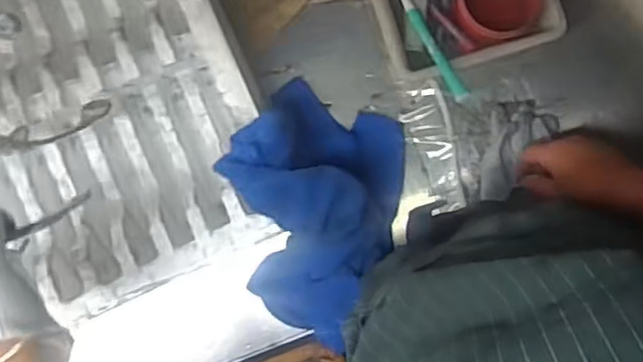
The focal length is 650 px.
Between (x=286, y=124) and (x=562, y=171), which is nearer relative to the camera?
(x=562, y=171)

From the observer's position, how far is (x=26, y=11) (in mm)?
663

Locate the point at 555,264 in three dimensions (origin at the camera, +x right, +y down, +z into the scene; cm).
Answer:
(12.4, 4.5, 33.0)

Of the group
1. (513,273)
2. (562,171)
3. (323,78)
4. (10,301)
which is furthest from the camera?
(323,78)

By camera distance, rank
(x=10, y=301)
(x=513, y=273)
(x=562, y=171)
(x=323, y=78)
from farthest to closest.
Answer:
1. (x=323, y=78)
2. (x=562, y=171)
3. (x=10, y=301)
4. (x=513, y=273)

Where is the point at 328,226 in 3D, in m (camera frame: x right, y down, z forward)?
(0.010, 0.039, 0.582)

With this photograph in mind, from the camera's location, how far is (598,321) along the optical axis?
0.271 m

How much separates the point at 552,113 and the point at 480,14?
0.431ft

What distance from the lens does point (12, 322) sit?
45.6 cm

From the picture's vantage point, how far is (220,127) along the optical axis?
25.30 inches

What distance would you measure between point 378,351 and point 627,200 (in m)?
0.243

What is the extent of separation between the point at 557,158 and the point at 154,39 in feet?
1.255

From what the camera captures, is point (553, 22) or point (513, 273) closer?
point (513, 273)

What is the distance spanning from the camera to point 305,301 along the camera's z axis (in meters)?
0.627

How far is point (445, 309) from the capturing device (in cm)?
37.3

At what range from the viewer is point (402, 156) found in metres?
0.679

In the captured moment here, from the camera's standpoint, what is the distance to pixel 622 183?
0.499 m

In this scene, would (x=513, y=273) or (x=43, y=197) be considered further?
(x=43, y=197)

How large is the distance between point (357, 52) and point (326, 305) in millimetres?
261

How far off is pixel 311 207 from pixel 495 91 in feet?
0.789

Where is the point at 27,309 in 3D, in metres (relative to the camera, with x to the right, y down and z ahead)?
(-0.180, 0.080, 0.468)

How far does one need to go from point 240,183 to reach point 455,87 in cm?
21.4

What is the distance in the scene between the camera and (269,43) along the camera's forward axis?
68.7cm
